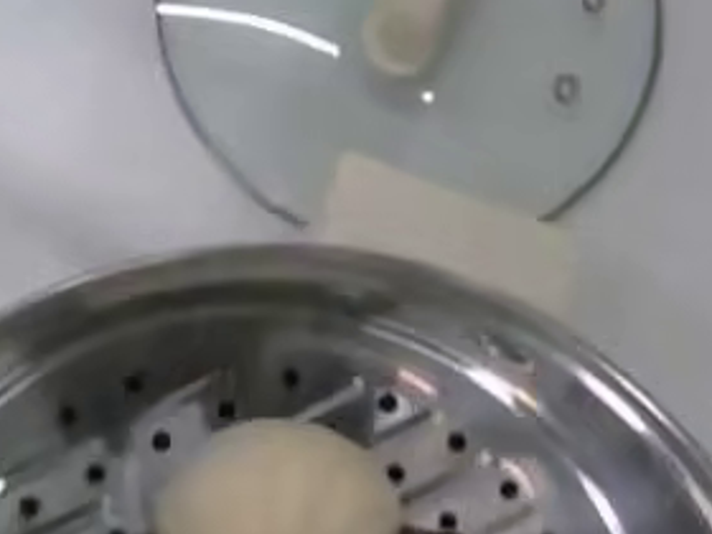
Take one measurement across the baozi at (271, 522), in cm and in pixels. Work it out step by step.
True span ≈ 6.9 cm
Edge pixels: (157, 524), (403, 520)
Span in pixels = √((403 - 157)² + (524 - 520)²) = 246 px
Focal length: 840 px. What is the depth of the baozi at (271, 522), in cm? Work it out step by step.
Depth = focal length · true span / span in pixels = 840 · 6.9 / 246 = 23.6 cm
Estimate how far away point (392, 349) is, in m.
0.28
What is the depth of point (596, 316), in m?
0.46
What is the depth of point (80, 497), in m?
0.29
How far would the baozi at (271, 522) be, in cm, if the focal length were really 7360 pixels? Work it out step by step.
Depth = focal length · true span / span in pixels = 7360 · 6.9 / 246 = 206.4 cm
